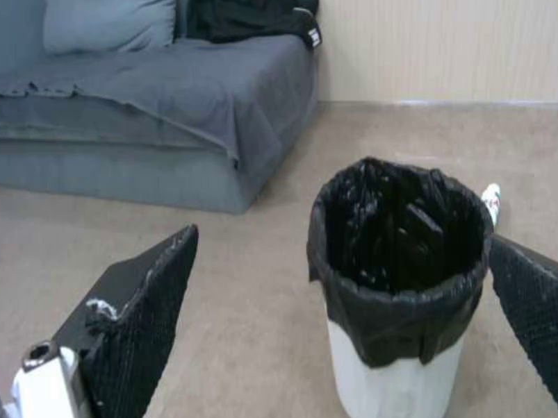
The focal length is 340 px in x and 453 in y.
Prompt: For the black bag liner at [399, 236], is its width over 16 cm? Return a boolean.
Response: true

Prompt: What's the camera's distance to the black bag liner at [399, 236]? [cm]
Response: ~58.9 cm

